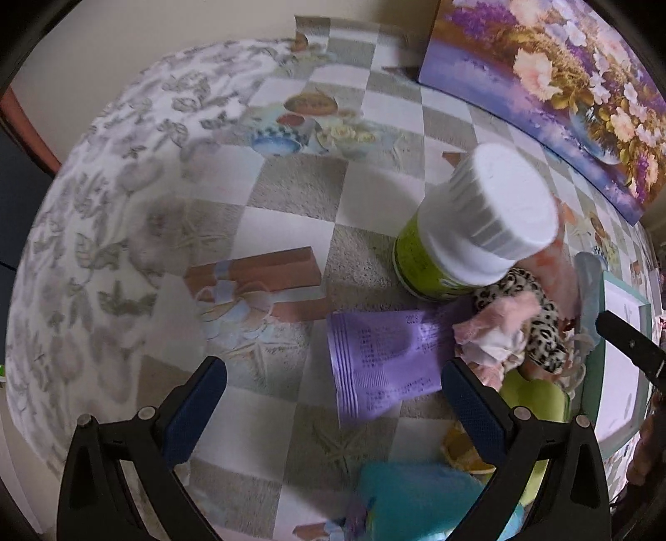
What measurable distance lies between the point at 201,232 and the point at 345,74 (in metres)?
0.252

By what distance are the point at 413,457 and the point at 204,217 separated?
0.230 metres

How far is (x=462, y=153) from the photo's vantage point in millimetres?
208

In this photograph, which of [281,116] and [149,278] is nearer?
[149,278]

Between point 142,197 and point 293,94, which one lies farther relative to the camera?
point 293,94

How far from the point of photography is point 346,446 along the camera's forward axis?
14.1 cm

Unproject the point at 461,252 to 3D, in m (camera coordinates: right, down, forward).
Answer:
(0.055, -0.014, 0.098)

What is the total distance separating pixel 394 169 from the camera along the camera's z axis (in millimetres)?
194

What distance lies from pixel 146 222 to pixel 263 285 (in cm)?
12.2

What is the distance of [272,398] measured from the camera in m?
0.145

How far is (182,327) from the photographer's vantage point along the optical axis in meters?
0.151

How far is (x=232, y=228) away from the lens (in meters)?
0.170

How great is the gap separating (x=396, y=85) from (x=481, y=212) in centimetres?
26.7

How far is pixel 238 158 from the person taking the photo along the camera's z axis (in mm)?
186

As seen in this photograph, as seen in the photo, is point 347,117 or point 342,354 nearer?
point 342,354

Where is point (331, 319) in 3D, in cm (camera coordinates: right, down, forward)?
(0.0, 1.6, 12.5)

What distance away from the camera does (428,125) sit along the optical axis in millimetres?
215

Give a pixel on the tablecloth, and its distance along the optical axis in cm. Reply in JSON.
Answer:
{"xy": [291, 196], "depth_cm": 18.0}
